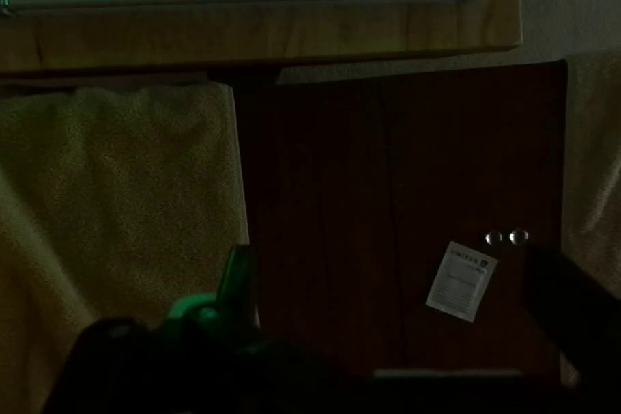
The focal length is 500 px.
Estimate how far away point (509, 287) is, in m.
0.57
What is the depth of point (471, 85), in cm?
54.5
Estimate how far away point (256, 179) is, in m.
0.52
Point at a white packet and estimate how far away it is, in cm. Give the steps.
Position in the image: (462, 281)
Opposite edges: (448, 314), (474, 250)
Apparent span = sqrt((474 - 448)**2 + (314 - 250)**2) = 69 px
Real span ~ 7.7 cm
Distance from the camera = focal length * real span / apparent span = 500 * 7.7 / 69 = 55.8 cm
